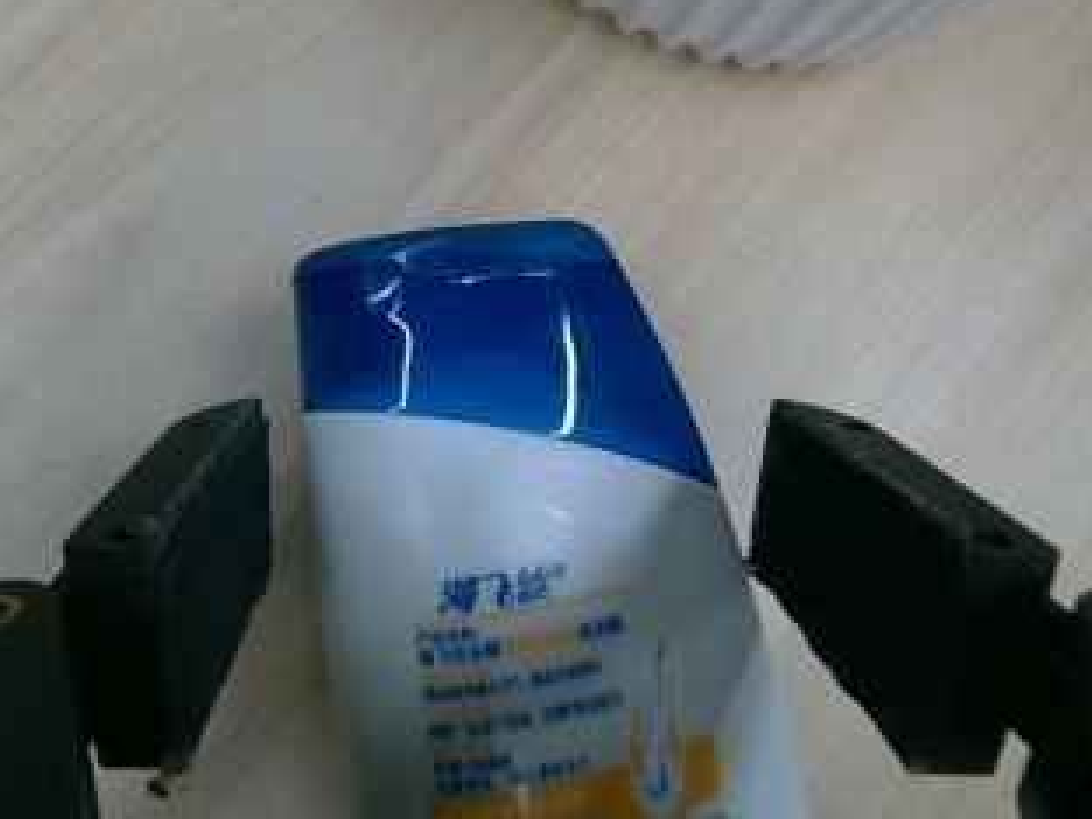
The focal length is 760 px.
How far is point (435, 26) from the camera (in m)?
0.13
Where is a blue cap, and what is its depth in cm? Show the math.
Location: (477, 323)
Edge pixels: (295, 290), (667, 357)
Apparent span = √((667 − 295)² + (357 − 290)²) = 378 px
Real span ≈ 4.7 cm
Depth = focal length × real span ÷ apparent span = 760 × 4.7 ÷ 378 = 9.4 cm
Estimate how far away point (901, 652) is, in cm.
7.1
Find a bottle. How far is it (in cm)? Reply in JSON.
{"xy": [554, 680], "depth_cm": 8.4}
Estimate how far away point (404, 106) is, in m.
0.13
